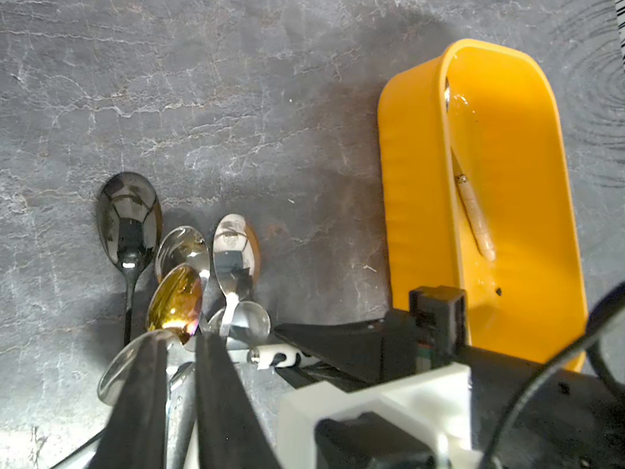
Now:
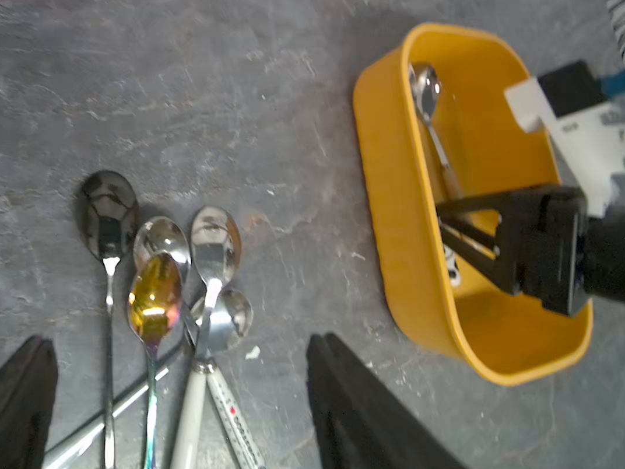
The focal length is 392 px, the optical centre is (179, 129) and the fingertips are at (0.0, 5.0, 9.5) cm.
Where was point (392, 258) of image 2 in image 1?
[403, 280]
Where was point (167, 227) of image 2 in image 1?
[194, 241]
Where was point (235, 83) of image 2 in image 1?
[264, 83]
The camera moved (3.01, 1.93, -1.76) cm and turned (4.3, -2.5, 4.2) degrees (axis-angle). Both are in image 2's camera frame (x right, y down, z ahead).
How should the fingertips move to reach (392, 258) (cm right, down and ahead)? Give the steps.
Same point in image 1: (403, 280)
Lens distortion: small
Without the rotation = (403, 280) rotated by (-4.3, 2.5, -4.2) degrees = (446, 301)
Shift in x = 446 - 392 = 54 px
Pixels from centre = 446 - 179 = 267 px
Depth = (focal length × move right - pixels from centre × move ahead) / shift = (392 × 3.01 - 267 × (-1.76)) / 54 = (1179.92 - (-469.92)) / 54 = 1649.84 / 54 = 30.6 cm
Right of the camera ≈ 16.7 cm
Down from the camera ≈ 9.4 cm
From the fingertips = (right, down, depth) - fingertips = (16.7, 9.4, 30.6) - (0.0, 5.0, 9.5) = (16.7, 4.4, 21.1) cm
Would closing now pinch that exact spot? no
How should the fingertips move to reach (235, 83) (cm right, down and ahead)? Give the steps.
Same point in image 1: (264, 83)
Lens distortion: small
Without the rotation = (264, 83) rotated by (-4.3, 2.5, -4.2) degrees = (279, 106)
Shift in x = 279 - 235 = 44 px
Pixels from centre = 279 - 179 = 100 px
Depth = (focal length × move right - pixels from centre × move ahead) / shift = (392 × 3.01 - 100 × (-1.76)) / 44 = (1179.92 - (-176)) / 44 = 1355.92 / 44 = 30.8 cm
Right of the camera ≈ 4.4 cm
Down from the camera ≈ -3.4 cm
From the fingertips = (right, down, depth) - fingertips = (4.4, -3.4, 30.8) - (0.0, 5.0, 9.5) = (4.4, -8.4, 21.3) cm
Would closing now pinch that exact spot? no
